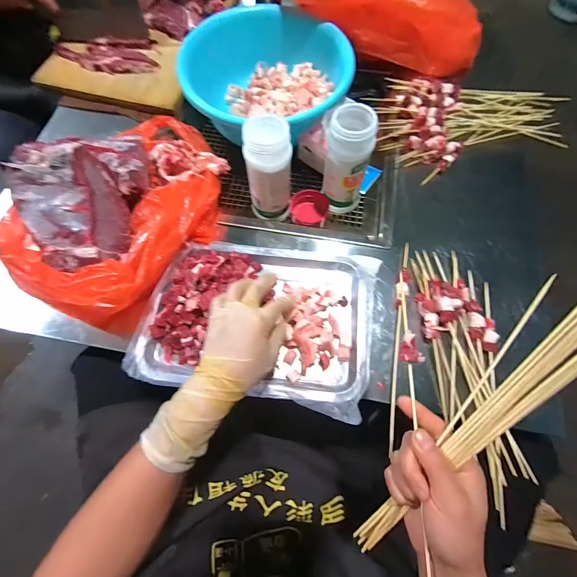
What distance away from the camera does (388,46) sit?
0.530 m

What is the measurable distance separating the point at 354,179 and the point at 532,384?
12.84 inches

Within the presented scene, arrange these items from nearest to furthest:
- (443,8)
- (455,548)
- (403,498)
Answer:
(455,548), (403,498), (443,8)

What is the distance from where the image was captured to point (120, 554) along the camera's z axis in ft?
0.787

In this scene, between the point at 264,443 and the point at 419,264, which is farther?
the point at 264,443

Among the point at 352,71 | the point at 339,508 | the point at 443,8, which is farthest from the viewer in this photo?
the point at 443,8

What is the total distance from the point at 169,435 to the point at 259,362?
0.103 m

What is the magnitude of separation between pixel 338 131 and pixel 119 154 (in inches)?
12.88

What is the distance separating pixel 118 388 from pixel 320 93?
24.26 inches

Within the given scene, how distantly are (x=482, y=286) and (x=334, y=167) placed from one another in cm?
27.7

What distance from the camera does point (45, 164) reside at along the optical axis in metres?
0.364

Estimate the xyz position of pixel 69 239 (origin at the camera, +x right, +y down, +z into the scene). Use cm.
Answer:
(-28.3, -6.3, 37.2)

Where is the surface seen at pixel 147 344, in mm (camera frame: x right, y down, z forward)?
(-192, 76, 393)

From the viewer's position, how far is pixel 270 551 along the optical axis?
33.4cm

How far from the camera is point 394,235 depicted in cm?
46.9

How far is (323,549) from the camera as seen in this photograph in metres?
0.349

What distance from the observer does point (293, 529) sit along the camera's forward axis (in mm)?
351

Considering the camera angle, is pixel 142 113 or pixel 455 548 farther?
pixel 142 113

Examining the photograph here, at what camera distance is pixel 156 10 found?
639mm

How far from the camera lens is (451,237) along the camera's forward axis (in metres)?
0.469

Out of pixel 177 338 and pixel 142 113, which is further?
pixel 142 113

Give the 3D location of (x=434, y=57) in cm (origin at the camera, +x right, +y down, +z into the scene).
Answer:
(29.7, -47.0, 58.6)

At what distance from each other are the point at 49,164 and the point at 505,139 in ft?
2.349
